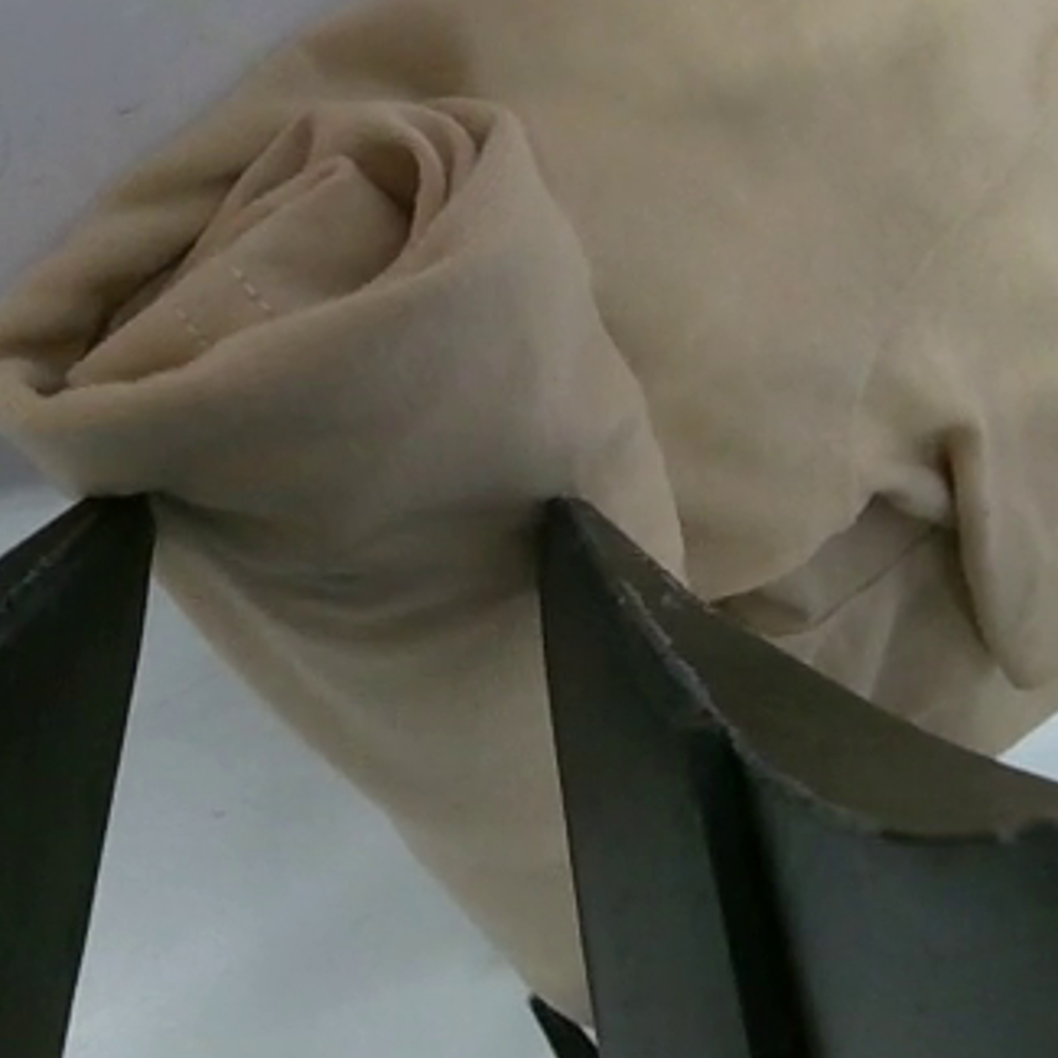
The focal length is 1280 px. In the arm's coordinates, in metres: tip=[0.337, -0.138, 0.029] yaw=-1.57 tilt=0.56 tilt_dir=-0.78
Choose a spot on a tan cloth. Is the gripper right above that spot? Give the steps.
Tan cloth: pixel (893, 190)
Where the gripper would land: (341, 520)
Error right in the picture: about 0.087 m
Error up in the picture: about 0.024 m
Picture right, in the arm's axes = (cos(yaw), sin(yaw)) = (cos(-1.57), sin(-1.57)) = (0.001, -1.000)
Picture up, in the arm's axes = (-sin(yaw), cos(yaw)) = (1.000, 0.001)
Move = error right * picture right + error up * picture up = 0.087 * (0.001, -1.000) + 0.024 * (1.000, 0.001) = (0.024, -0.087) m
New position = tip + move = (0.337, -0.138) + (0.024, -0.087) = (0.361, -0.225) m
Length of the move = sqrt(0.024^2 + (-0.087)^2) = 0.090 m
Lined up (within 0.02 m)? 0.090 >= 0.02, so no
